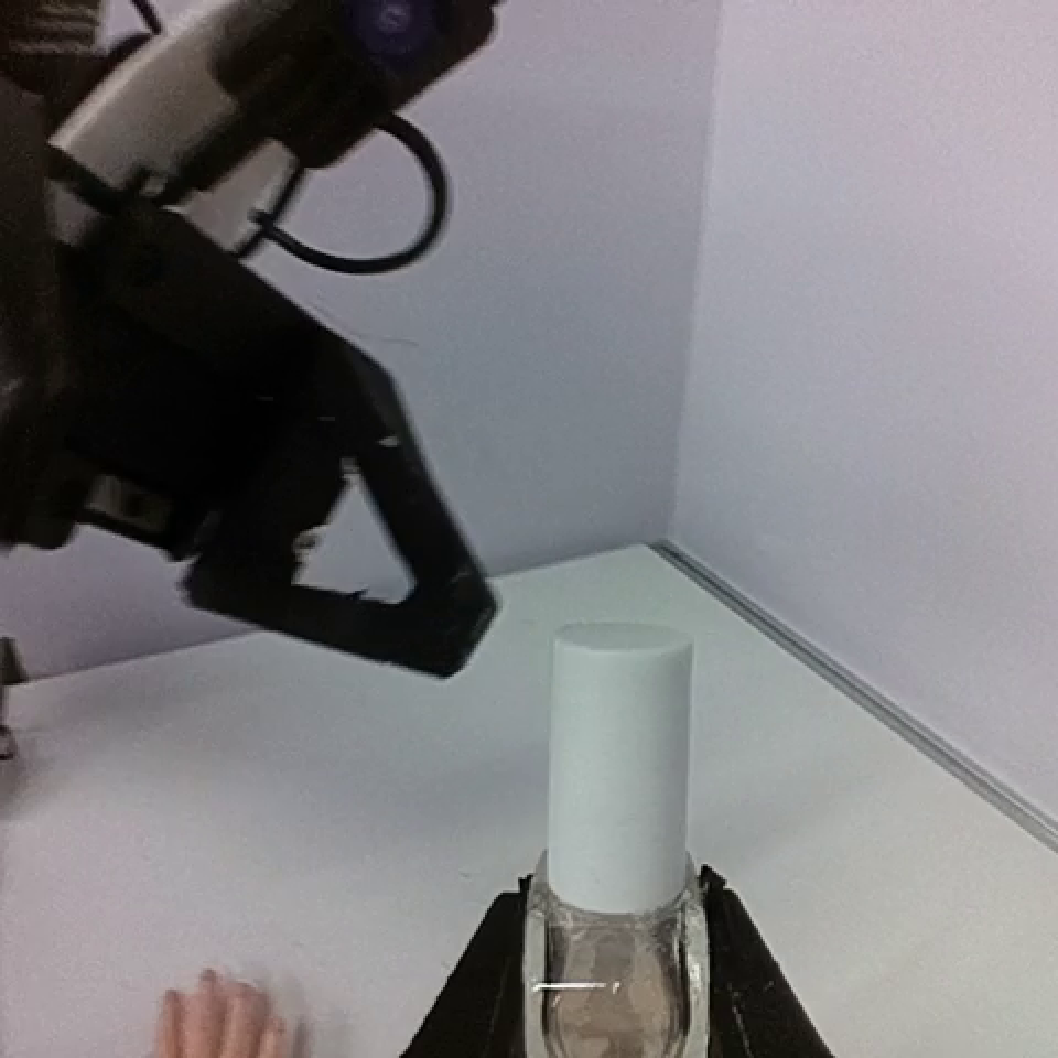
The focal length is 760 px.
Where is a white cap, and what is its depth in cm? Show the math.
Position in the image: (618, 810)
Endpoints: (551, 767), (688, 770)
Apparent span = √((688 - 551)² + (770 - 767)²) = 137 px
Physical span ≈ 1.5 cm
Distance = focal length · physical span / apparent span = 760 · 1.5 / 137 = 8.3 cm
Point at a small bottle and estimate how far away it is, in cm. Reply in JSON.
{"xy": [618, 931], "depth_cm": 7.9}
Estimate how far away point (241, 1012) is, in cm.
31.1
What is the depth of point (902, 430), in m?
0.620
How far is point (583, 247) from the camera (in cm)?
72.9
